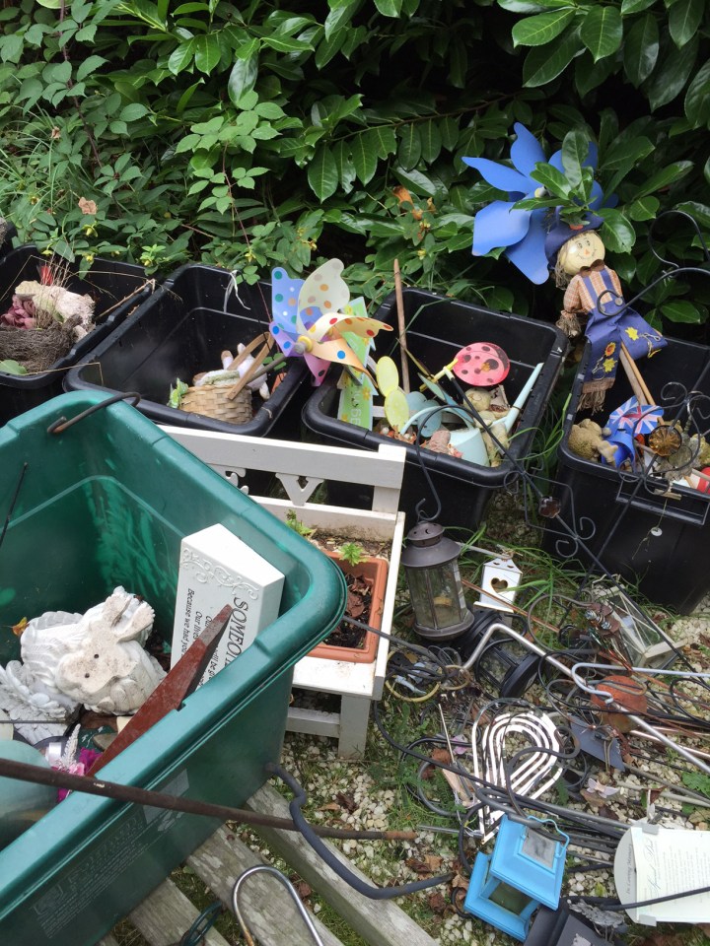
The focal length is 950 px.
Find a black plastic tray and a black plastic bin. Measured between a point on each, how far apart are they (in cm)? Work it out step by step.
Black plastic tray: at (190, 350), depth ≈ 210.5 cm
Black plastic bin: at (437, 352), depth ≈ 200.9 cm
Gap across the image ≈ 53.6 cm
Depth gap = 210.5 - 200.9 = 9.6 cm
Straight-line distance = √(gap across the image² + depth gap²) = √(53.6² + 9.6²) = 54.5 cm
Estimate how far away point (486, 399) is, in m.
1.895
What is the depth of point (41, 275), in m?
2.075
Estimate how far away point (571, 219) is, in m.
1.845
